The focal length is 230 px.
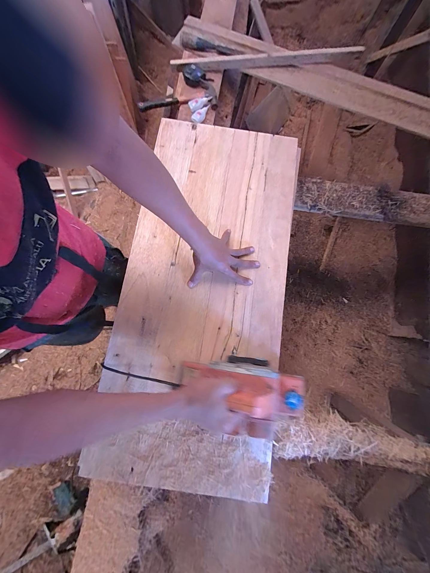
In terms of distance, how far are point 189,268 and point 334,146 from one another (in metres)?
1.746

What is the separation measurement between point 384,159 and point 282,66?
111.9 centimetres

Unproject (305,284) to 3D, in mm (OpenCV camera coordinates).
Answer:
(526, -10, 1347)

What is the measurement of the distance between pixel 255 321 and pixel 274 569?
89.9 centimetres

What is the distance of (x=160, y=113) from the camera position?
0.883m

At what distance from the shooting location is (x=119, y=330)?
55.1 cm

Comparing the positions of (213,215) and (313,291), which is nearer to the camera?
(213,215)

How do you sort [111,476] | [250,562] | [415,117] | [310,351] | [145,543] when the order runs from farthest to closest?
[310,351] → [415,117] → [250,562] → [145,543] → [111,476]

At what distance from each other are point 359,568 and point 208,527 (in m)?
0.625

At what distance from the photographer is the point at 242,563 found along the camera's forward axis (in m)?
0.798

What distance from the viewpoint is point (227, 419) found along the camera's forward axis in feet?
1.236

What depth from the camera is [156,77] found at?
5.795ft

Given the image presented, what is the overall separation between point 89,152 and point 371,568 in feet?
7.967

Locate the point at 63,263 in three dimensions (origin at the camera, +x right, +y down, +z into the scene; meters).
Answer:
(-0.263, -0.039, 0.400)

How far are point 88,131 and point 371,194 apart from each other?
157.0cm

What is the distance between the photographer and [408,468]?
23.01 inches

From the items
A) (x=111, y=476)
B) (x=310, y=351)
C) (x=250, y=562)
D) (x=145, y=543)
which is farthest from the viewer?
(x=310, y=351)

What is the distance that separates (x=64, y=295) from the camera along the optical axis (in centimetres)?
44.1

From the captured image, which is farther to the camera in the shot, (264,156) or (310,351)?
(310,351)

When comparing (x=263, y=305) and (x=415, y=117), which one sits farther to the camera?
(x=415, y=117)

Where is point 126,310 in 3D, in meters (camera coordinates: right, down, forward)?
(-0.211, 0.056, 0.549)

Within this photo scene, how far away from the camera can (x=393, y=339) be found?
1168 millimetres

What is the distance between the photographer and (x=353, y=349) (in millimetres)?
1212
